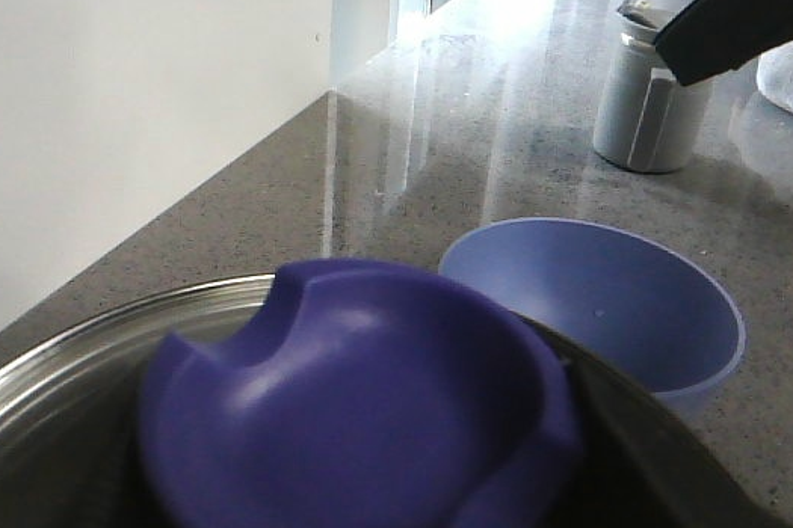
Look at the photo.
Q: Could you work out how far sideways the hand has to go to line up with the bowl near 592,303?
A: Right by 14.0 cm.
Q: Distance from the end of the fingers to the smooth purple-blue dished knob near 352,439, please.
A: 1.4 cm.
Q: Checking: how far is the bowl near 592,303 from my camera right now?
A: 44.6 cm.
